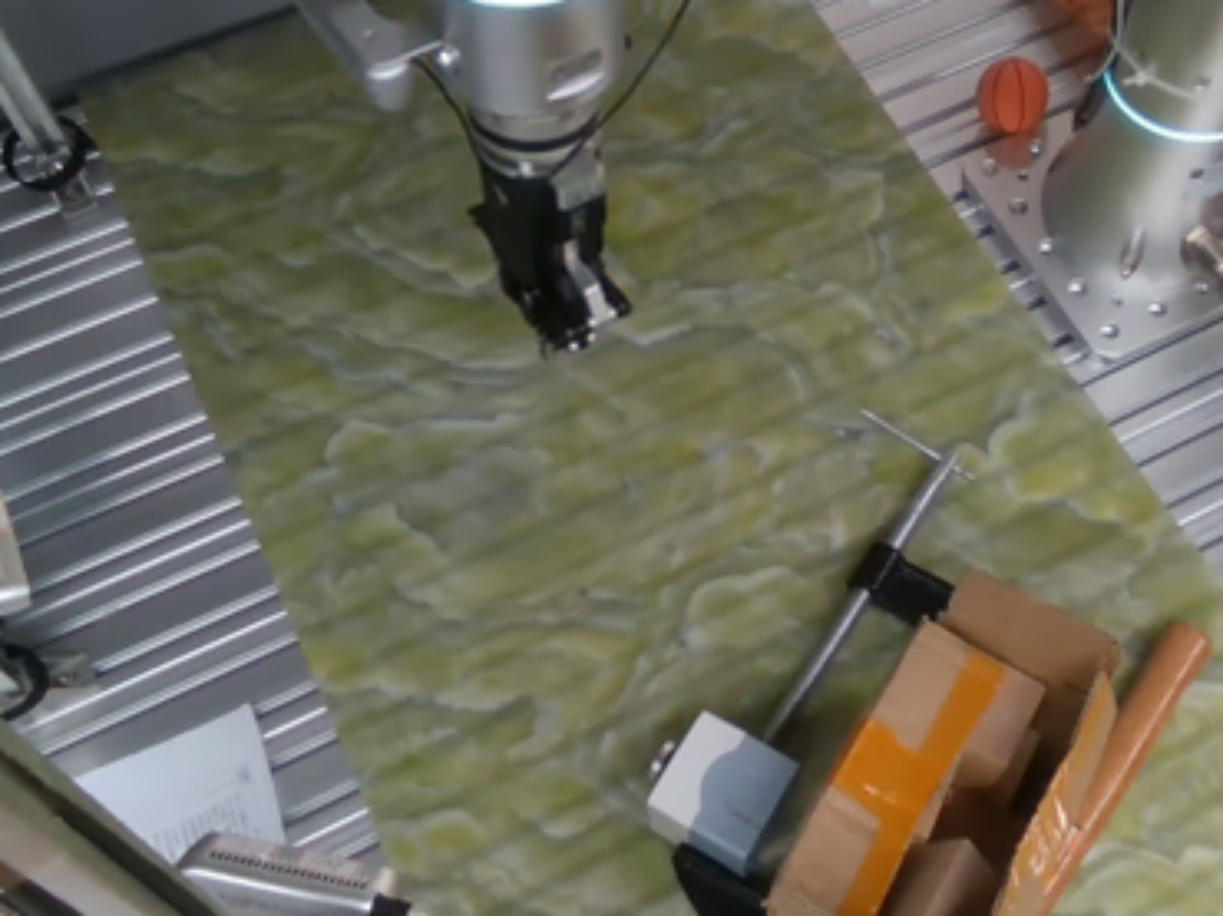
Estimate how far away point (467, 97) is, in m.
0.74
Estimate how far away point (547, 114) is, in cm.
74.7
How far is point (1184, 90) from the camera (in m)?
1.04
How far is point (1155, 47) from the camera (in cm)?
102.8
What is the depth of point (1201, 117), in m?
1.06
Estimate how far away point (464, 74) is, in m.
0.73
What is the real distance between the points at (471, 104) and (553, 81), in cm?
4.7
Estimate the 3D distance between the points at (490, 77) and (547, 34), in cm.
3.9
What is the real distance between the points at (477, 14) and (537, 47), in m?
0.03
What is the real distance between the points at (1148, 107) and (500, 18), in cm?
53.0
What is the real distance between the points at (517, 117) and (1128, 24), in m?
0.49
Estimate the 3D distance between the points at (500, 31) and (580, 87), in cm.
5.1
